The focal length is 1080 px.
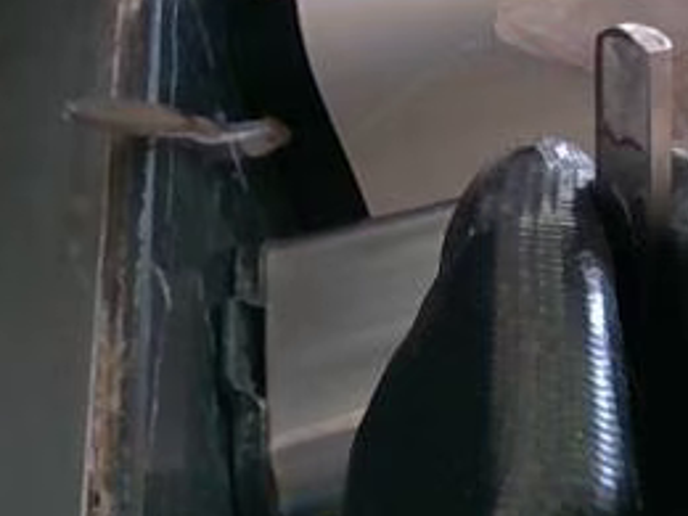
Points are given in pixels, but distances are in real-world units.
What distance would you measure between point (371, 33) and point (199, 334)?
0.143 metres

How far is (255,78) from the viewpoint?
1.397ft

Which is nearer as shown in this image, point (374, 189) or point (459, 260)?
point (459, 260)

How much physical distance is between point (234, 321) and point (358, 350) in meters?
0.040

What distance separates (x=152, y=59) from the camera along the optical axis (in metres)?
0.332

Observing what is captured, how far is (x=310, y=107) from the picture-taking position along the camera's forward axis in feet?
1.410

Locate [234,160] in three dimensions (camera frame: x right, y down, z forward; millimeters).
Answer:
(-38, -36, 386)

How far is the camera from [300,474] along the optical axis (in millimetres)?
328

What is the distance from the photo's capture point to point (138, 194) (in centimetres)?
30.6

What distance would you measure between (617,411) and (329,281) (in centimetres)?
28.9

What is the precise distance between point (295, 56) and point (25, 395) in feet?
0.628

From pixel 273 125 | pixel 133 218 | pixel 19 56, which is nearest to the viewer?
pixel 133 218

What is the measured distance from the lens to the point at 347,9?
0.405m

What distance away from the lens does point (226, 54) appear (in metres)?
0.408

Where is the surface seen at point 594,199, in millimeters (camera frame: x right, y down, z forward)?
(19, -4, 80)

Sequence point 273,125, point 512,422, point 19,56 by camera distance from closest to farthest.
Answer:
1. point 512,422
2. point 19,56
3. point 273,125

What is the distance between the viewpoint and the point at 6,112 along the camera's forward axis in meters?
0.325

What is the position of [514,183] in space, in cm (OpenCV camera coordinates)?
(1.3, -0.6, 7.9)

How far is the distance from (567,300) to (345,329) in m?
0.273

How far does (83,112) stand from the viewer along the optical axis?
0.281m

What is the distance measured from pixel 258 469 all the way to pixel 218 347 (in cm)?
3.8

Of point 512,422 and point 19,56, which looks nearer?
point 512,422

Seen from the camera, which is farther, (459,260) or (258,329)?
(258,329)
